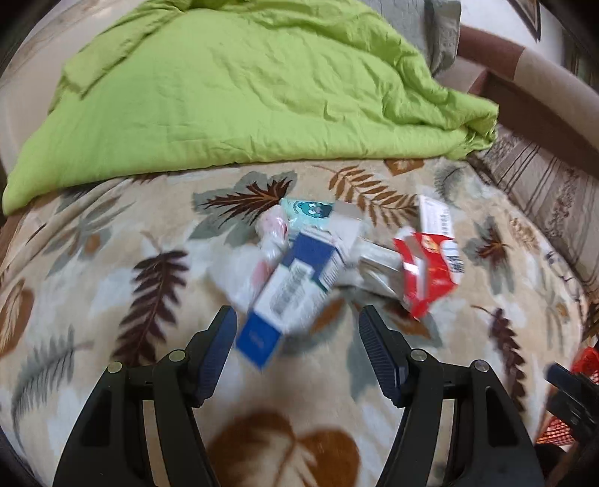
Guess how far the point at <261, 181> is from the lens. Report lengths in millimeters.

317 millimeters

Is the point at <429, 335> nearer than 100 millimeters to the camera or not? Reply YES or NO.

NO

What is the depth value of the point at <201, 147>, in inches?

11.7 inches

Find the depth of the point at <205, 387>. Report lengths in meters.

0.068 meters

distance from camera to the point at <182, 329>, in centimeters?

16.8 centimeters

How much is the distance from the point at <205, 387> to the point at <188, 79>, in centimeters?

42.2 centimeters

